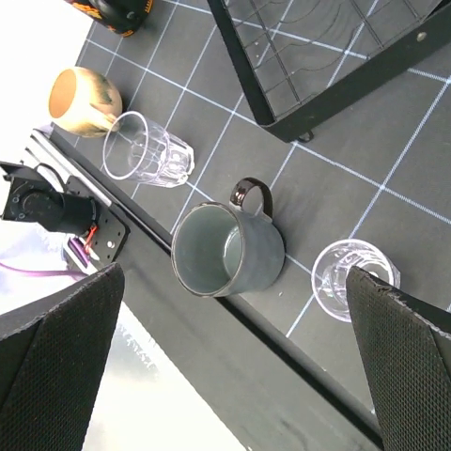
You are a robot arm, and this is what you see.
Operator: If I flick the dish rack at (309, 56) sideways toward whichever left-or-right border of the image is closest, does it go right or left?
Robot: right
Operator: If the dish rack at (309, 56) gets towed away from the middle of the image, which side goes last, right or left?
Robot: left
